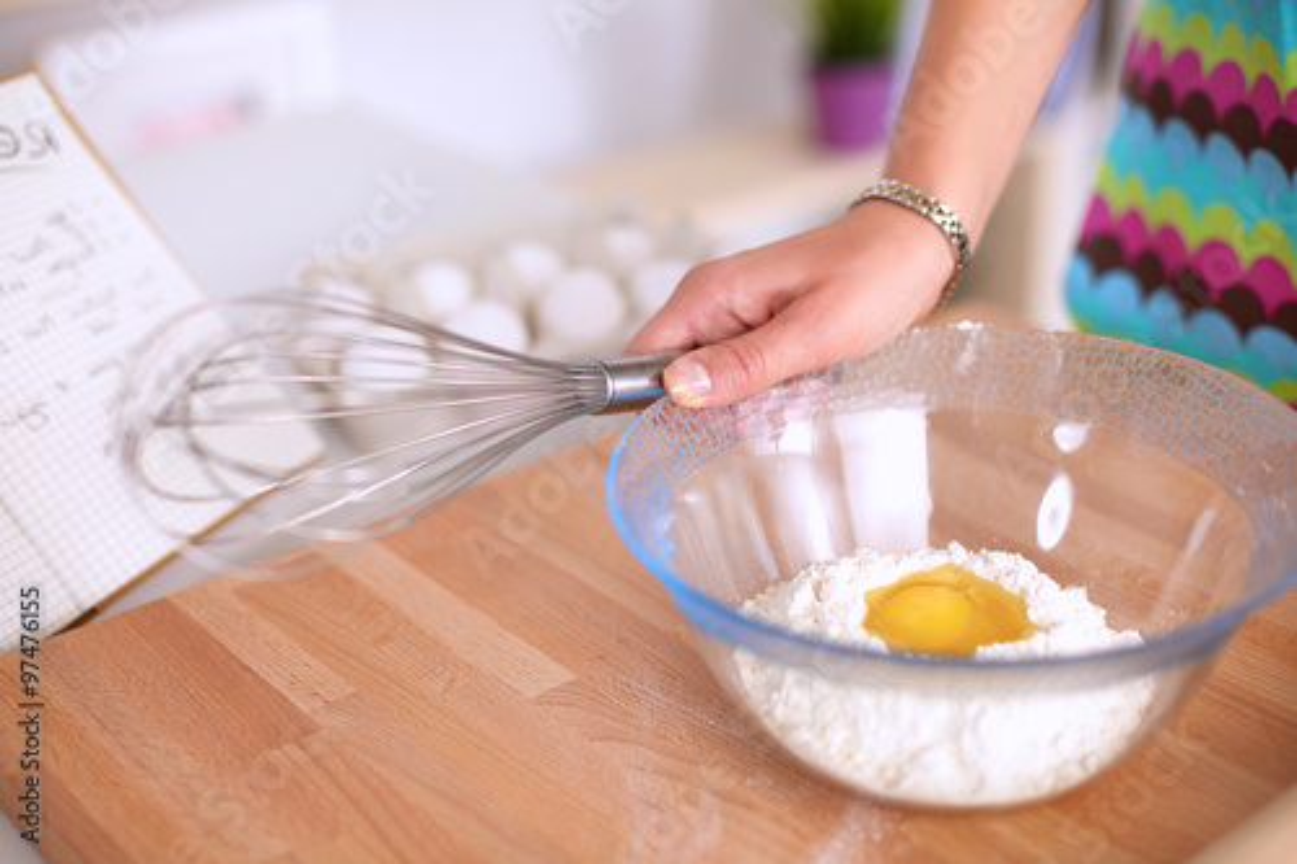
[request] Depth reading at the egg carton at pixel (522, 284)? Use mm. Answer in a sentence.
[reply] The egg carton at pixel (522, 284) sits about 1086 mm away.
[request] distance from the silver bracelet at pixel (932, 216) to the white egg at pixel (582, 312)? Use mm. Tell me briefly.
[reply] Roughly 245 mm.
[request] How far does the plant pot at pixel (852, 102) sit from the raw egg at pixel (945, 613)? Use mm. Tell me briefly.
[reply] Around 999 mm, point to point.
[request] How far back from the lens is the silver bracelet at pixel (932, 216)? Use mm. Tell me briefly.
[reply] Maybe 866 mm.
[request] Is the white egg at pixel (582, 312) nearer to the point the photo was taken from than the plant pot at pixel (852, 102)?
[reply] Yes.
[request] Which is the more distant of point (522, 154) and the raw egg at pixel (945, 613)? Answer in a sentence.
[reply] I think point (522, 154).
